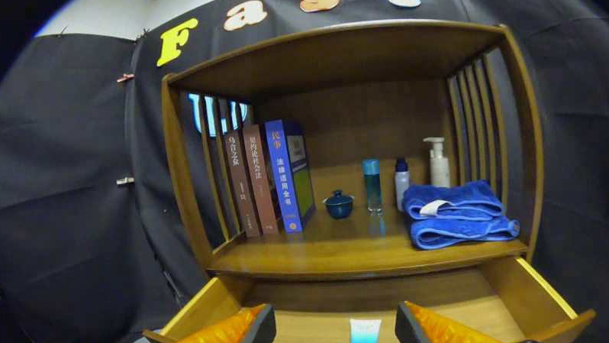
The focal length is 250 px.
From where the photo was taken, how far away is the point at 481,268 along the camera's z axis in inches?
13.68

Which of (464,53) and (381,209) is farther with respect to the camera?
(381,209)

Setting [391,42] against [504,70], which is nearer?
[391,42]

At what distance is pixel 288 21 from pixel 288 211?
1016 mm

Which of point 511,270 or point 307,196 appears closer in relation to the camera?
point 511,270

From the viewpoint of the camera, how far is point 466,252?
285 millimetres

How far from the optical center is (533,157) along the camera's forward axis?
0.230m

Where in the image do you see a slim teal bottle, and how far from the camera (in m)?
(372,186), 0.538 m

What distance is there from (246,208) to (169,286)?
0.990m

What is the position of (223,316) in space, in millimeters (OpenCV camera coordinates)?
(-152, 279, 350)

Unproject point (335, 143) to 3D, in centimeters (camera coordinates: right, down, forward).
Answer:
(7.9, -8.5, 64.6)

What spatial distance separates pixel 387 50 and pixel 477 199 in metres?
0.315

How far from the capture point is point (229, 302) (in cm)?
37.9

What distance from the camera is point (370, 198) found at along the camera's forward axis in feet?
1.794

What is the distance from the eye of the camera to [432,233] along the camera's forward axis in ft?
1.090

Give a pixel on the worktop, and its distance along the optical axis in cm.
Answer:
[346,254], 36.7 cm

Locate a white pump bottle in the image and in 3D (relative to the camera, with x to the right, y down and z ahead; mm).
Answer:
(439, 163), at (295, -30, 498)

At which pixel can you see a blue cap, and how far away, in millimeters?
(402, 166), 517 millimeters

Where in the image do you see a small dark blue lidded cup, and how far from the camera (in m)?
(338, 204), 0.537 m

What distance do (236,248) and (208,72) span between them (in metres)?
0.376

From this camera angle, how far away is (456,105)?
517mm

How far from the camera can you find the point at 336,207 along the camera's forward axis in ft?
1.787
